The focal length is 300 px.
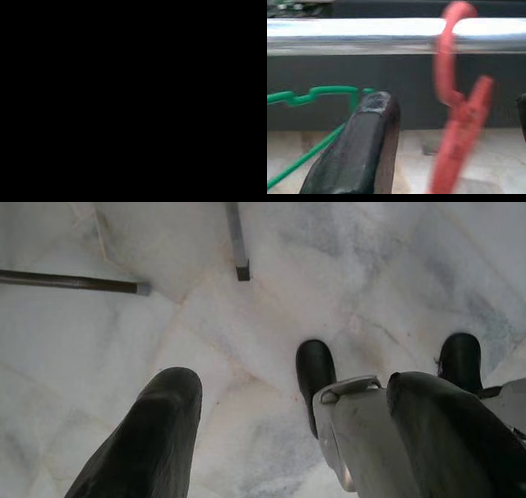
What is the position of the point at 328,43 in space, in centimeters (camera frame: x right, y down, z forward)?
(-3.2, -2.6, 14.4)

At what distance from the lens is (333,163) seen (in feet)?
0.209

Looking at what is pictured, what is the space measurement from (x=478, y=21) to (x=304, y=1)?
100.1 centimetres

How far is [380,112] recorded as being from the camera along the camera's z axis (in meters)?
0.079

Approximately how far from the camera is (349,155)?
0.211 ft

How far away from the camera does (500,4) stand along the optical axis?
2.820 ft

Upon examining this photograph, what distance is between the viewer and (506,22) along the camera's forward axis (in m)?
0.136

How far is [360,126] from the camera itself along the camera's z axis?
0.237 ft

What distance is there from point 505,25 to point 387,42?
2.21 inches

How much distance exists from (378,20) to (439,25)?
0.030 meters

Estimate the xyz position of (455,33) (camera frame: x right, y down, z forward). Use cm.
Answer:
(2.7, -2.9, 13.4)

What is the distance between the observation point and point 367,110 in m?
0.079

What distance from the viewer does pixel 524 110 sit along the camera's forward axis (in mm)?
92

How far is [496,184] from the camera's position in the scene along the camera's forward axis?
105.4 centimetres

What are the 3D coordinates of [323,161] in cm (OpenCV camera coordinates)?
(-1.6, 1.4, 6.6)
